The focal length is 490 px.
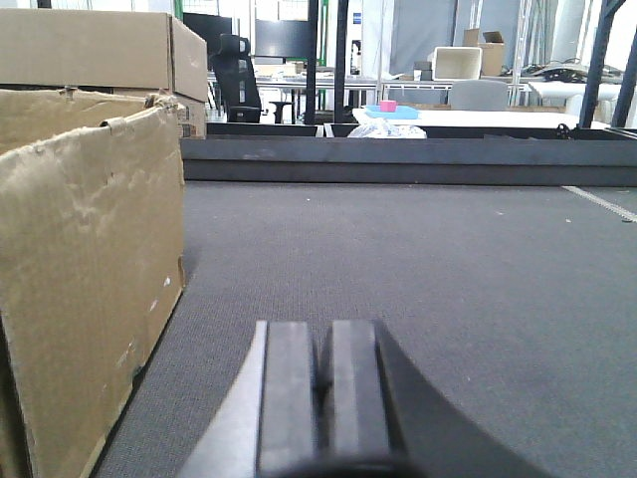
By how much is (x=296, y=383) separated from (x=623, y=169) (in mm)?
1152

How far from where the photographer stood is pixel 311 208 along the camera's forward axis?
2.658 ft

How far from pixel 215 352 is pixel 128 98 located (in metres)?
0.24

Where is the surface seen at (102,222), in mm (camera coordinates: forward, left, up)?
(296, 129, -1)

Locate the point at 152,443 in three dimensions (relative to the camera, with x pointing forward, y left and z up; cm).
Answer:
(31.6, 10.5, -14.2)

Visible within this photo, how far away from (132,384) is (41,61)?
2.368 feet

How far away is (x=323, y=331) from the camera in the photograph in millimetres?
445

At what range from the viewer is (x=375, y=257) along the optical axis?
618mm

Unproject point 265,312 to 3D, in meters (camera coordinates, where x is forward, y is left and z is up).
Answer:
(0.477, 0.050, -0.088)

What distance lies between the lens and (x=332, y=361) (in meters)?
0.09

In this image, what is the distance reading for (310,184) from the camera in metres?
0.98

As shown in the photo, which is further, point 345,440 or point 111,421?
point 111,421

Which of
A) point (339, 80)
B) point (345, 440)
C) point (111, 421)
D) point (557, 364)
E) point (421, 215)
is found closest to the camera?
point (345, 440)

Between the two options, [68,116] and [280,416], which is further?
[68,116]

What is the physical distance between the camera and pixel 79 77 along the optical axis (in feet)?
2.85

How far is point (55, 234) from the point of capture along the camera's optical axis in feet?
0.79

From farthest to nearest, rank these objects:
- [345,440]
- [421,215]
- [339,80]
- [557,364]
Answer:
[339,80]
[421,215]
[557,364]
[345,440]

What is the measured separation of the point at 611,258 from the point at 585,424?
35.7cm

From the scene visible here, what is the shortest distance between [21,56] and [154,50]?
9.07 inches

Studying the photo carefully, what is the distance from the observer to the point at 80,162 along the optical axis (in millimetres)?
266

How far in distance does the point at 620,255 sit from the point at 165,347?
0.57 metres

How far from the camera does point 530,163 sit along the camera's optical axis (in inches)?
40.15

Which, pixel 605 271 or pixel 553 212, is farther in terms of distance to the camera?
pixel 553 212
